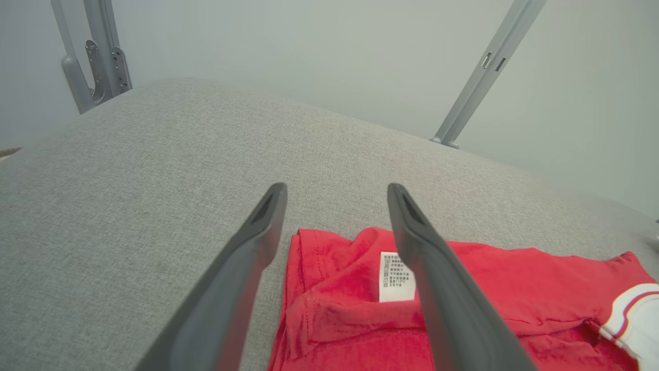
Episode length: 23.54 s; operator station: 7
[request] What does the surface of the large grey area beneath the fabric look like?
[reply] Finely speckled grey
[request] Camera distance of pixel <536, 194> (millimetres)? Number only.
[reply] 393
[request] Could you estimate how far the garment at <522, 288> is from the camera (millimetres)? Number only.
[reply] 222
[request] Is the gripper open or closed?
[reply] The gripper is open.
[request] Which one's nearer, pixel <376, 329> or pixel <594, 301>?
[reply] pixel <376, 329>
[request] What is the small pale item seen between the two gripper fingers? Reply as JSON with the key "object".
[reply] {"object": "white label"}
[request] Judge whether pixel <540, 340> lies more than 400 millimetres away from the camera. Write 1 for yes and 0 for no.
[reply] 0
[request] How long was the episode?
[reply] The episode was 23.54 s long.
